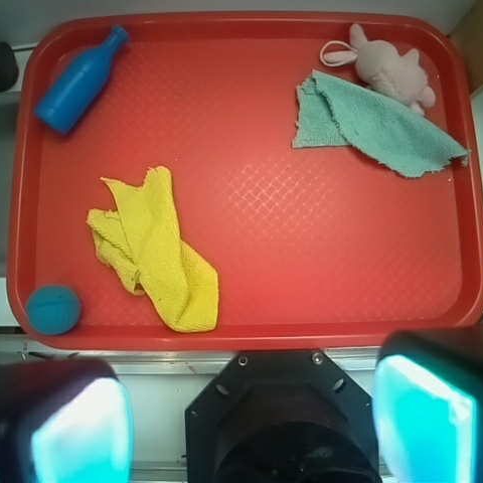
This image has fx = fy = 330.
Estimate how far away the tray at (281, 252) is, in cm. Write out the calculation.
Actual span ≈ 41.8 cm
Opposite edges: (13, 181), (480, 181)
Span in the image = 480 - 13 = 467 px
Distance = focal length * actual span / span in the image = 330 * 41.8 / 467 = 29.5 cm
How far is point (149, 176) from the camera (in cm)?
28.6
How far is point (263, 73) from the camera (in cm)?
30.8
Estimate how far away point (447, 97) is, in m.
0.308
